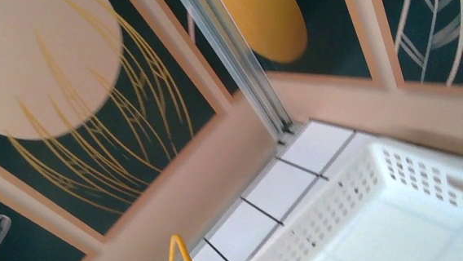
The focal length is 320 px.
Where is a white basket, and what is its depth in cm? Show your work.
Position in the image: (418, 174)
Opposite edges: (263, 246), (457, 157)
Size in the image = √((457 - 263)² + (246 - 157)²) = 213 px
Real size ≈ 22.5 cm
Depth = focal length × real size / size in the image = 320 × 22.5 / 213 = 33.8 cm
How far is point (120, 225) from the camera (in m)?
0.58
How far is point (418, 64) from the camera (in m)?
0.35
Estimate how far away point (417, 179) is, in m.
0.38
